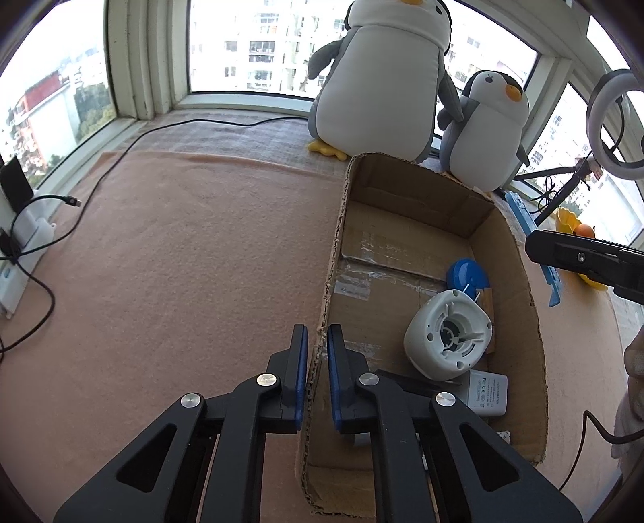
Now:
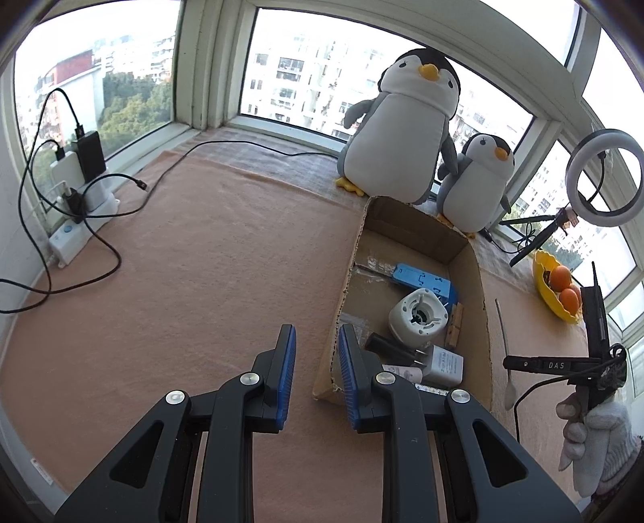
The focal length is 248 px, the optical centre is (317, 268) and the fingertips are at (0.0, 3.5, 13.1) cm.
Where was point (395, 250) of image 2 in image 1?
[396, 226]
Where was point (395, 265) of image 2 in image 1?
[398, 250]
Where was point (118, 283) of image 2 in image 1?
[52, 330]
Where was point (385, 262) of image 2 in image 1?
[385, 247]
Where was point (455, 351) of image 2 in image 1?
[495, 368]
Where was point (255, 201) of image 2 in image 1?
[200, 188]
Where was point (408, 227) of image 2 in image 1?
[410, 192]
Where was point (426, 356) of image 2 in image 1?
[458, 386]
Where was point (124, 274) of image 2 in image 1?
[57, 317]
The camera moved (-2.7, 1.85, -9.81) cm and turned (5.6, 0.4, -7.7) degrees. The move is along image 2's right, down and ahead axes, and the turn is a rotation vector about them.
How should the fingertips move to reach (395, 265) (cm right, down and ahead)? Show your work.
Match in image 1: (398, 250)
Lens distortion: small
Without the rotation = (398, 250) rotated by (-5.6, -0.4, 7.7) degrees = (396, 285)
Parallax in y = 285 - 265 = 20 px
Pixels from centre = 285 - 268 = 17 px
Depth = (focal length * move down - pixels from centre * move ahead) / parallax = (248 * 1.85 - 17 * (-9.81)) / 20 = (458.8 - (-166.77)) / 20 = 625.57 / 20 = 31.3 cm
Right of the camera ~ 10.1 cm
Down from the camera ~ -0.3 cm
From the fingertips = (right, down, depth) - fingertips = (10.1, -0.3, 31.3) - (0.0, 3.5, 13.1) = (10.1, -3.8, 18.2) cm
Is that point where the fingertips would close? no
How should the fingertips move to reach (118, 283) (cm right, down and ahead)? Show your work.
Match in image 1: (52, 330)
Lens distortion: too large to triangulate
Depth by eye ~ 21.1 cm
Right of the camera ~ -22.3 cm
Down from the camera ~ 1.7 cm
From the fingertips = (right, down, depth) - fingertips = (-22.3, 1.7, 21.1) - (0.0, 3.5, 13.1) = (-22.3, -1.8, 8.0) cm
Is that point where the fingertips would close? no
